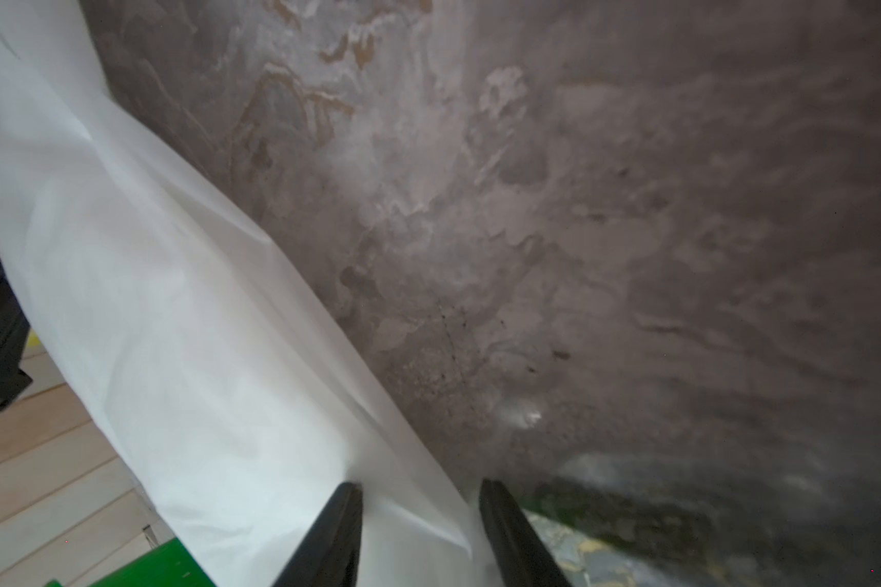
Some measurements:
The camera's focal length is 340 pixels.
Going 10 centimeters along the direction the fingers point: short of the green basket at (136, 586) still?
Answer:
no
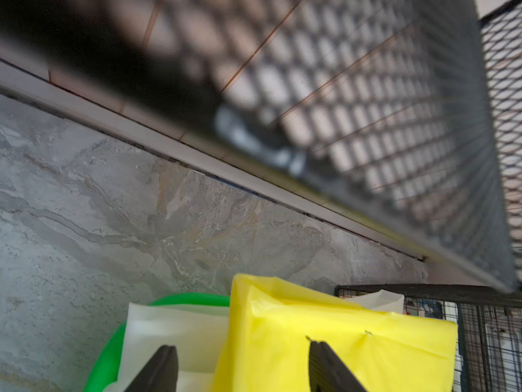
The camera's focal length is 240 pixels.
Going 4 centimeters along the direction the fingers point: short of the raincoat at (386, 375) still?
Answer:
yes
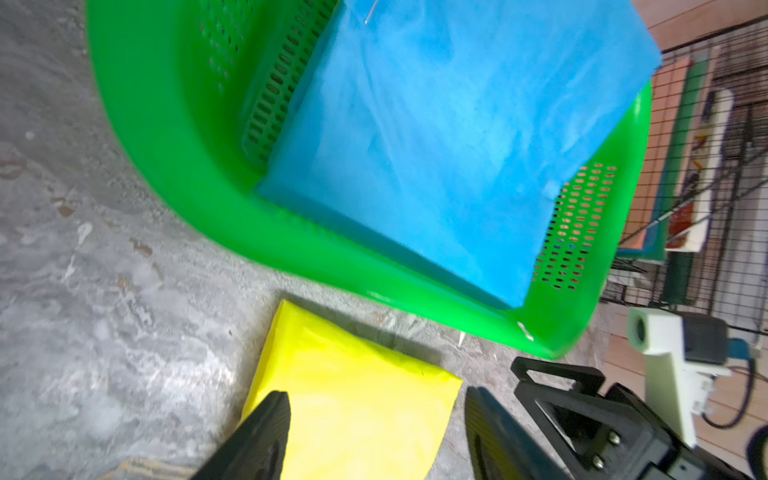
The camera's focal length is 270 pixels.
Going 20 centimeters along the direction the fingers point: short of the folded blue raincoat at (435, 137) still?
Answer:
no
